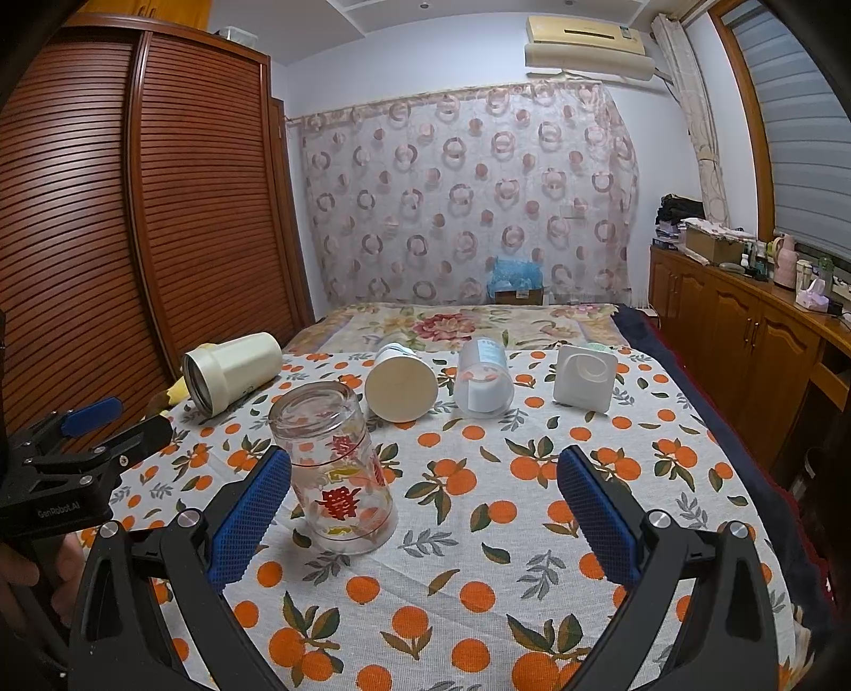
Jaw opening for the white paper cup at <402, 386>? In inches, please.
The white paper cup at <402, 386>: about 3 inches.
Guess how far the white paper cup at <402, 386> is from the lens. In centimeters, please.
31 centimeters, roughly.
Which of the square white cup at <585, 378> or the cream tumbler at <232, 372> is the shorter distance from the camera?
The closer one is the square white cup.
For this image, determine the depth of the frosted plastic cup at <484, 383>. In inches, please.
12 inches.
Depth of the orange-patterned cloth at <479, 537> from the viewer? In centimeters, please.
Estimated at 19 centimeters.
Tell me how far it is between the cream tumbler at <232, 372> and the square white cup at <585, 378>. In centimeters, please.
Around 41 centimeters, point to point.
